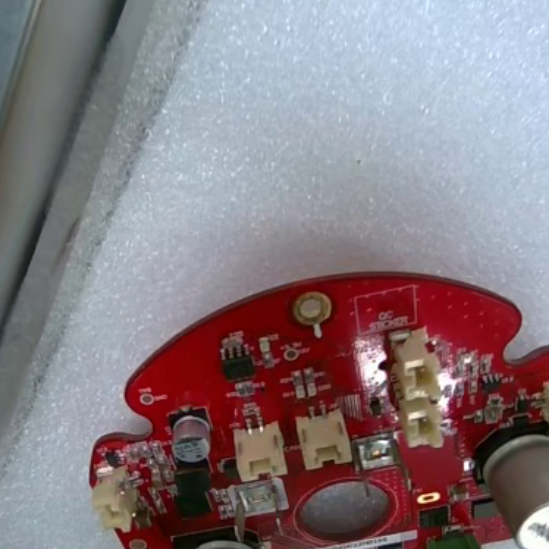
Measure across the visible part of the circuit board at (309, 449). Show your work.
Physical span ≈ 7.9 cm
Opposite edges: (121, 538), (504, 358)
Span in the image = √((504 - 121)² + (538 - 358)²) = 423 px
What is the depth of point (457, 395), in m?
0.100
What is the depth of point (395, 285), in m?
0.088
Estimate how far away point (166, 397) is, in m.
0.097
